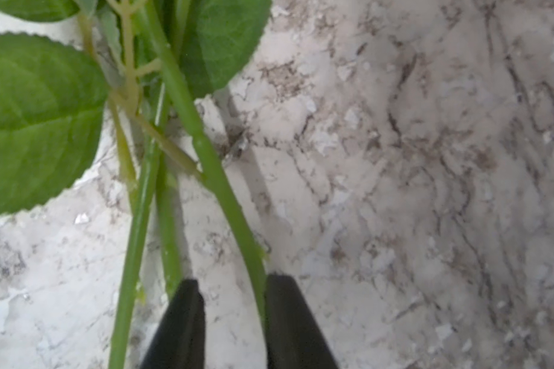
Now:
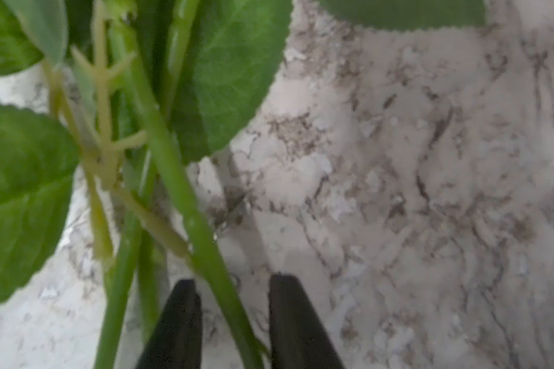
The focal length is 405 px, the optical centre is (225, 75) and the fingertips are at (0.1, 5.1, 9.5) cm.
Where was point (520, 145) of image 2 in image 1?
[477, 84]
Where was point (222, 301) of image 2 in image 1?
[229, 217]
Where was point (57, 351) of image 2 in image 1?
[89, 271]
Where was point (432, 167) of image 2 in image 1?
[401, 106]
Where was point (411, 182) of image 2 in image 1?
[384, 119]
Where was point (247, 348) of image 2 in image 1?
[250, 260]
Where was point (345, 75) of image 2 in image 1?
[323, 27]
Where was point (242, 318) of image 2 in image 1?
[246, 230]
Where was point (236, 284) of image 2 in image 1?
[240, 204]
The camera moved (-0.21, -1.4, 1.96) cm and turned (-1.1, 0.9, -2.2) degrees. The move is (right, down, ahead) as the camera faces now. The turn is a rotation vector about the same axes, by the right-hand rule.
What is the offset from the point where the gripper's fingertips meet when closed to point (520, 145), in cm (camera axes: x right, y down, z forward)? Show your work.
Match in image 1: (477, 84)
Lens distortion: small
Corrected for the turn = (477, 84) rotated by (1.1, -0.9, 2.2) degrees = (468, 86)
Disparity in y = 86 - 145 = -59 px
Pixels from centre = 86 - 75 = 11 px
Depth = (focal length * move down - pixels from centre * move ahead) / disparity = (405 * (-1.4) - 11 * 1.96) / (-59) = (-567 - 21.56) / (-59) = -588.56 / (-59) = 10.0 cm
Right of the camera = (x - centre x) * depth / focal length = (520 - 225) * 10.0 / 405 = 7.3 cm
Down from the camera = (y - centre y) * depth / focal length = (145 - 75) * 10.0 / 405 = 1.7 cm
From the fingertips = (right, down, depth) - fingertips = (7.3, 1.7, 10.0) - (0.1, 5.1, 9.5) = (7.2, -3.4, 0.5) cm
Between the fingers? no
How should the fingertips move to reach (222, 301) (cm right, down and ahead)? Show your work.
Match in image 1: (229, 217)
Lens distortion: small
Corrected for the turn = (229, 217) rotated by (1.1, -0.9, 2.2) degrees = (217, 208)
Disparity in y = 208 - 301 = -93 px
Pixels from centre = 208 - 75 = 133 px
Depth = (focal length * move down - pixels from centre * move ahead) / disparity = (405 * (-1.4) - 133 * 1.96) / (-93) = (-567 - 260.68) / (-93) = -827.68 / (-93) = 8.9 cm
Right of the camera: about -0.1 cm
Down from the camera: about 4.6 cm
From the fingertips = (right, down, depth) - fingertips = (-0.1, 4.6, 8.9) - (0.1, 5.1, 9.5) = (-0.2, -0.5, -0.6) cm
Between the fingers? yes
